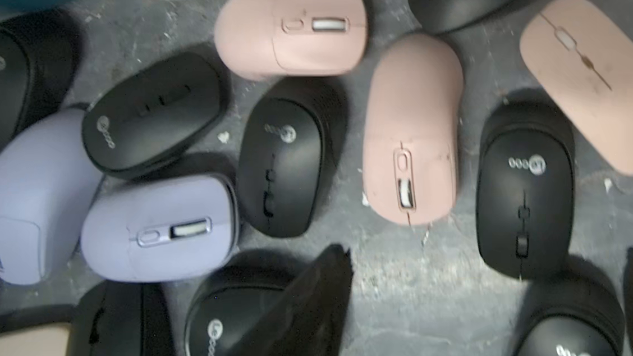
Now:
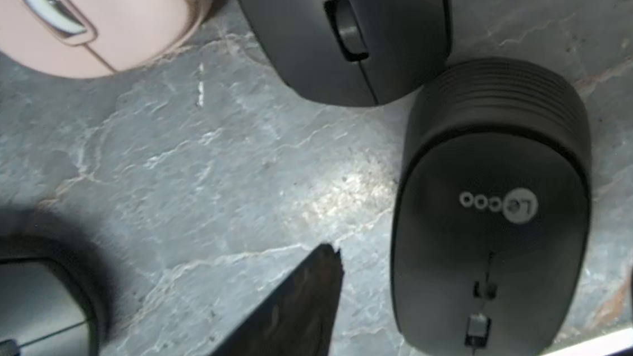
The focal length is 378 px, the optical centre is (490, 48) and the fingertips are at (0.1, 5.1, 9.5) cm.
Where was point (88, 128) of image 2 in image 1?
[365, 236]
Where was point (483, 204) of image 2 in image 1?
out of view
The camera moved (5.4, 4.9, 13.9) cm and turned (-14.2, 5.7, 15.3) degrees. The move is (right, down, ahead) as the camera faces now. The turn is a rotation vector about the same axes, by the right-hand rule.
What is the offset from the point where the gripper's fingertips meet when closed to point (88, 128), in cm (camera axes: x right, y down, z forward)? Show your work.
Match in image 1: (365, 236)
Lens distortion: small
Without the rotation = (365, 236) rotated by (14.2, -5.7, -15.3) degrees = (376, 163)
Disparity in x = 376 - 88 = 288 px
Pixels from centre = 376 - 490 = -114 px
Depth = (focal length * move right - pixels from centre * move ahead) / disparity = (378 * 5.4 - (-114) * 13.9) / 288 = (2041.2 - (-1584.6)) / 288 = 3625.8 / 288 = 12.6 cm
Right of the camera ≈ -13.4 cm
Down from the camera ≈ 2.5 cm
Offset = (right, down, depth) - fingertips = (-13.4, 2.5, 12.6) - (0.1, 5.1, 9.5) = (-13.5, -2.6, 3.1) cm
If I closed now, would that point be between the fingertips? no
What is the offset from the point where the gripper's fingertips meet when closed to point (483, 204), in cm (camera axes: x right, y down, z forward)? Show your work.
Match in image 1: out of view, so can't triangulate
Depth by eye ≈ 10.2 cm
Right of the camera ≈ -0.2 cm
Down from the camera ≈ 3.9 cm
Offset = (right, down, depth) - fingertips = (-0.2, 3.9, 10.2) - (0.1, 5.1, 9.5) = (-0.3, -1.2, 0.7) cm
If I closed now, would that point be between the fingertips? maybe
